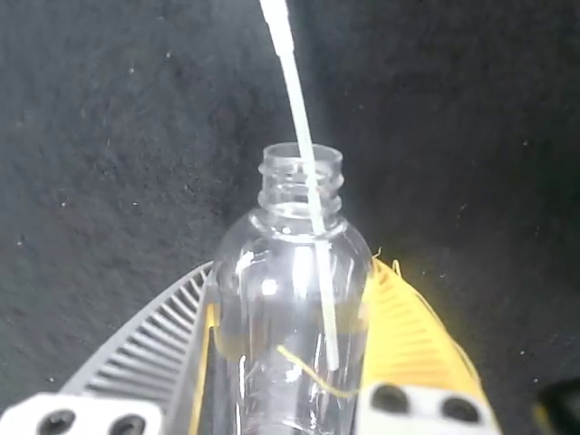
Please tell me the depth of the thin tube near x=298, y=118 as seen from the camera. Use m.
0.121 meters
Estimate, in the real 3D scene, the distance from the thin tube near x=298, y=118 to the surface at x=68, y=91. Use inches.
2.9 inches
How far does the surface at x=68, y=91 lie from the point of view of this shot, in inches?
5.1 inches
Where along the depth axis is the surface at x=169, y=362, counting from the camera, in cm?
9.1 centimeters
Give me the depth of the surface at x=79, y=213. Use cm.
14.3 centimeters
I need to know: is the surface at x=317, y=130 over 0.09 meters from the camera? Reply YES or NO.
YES
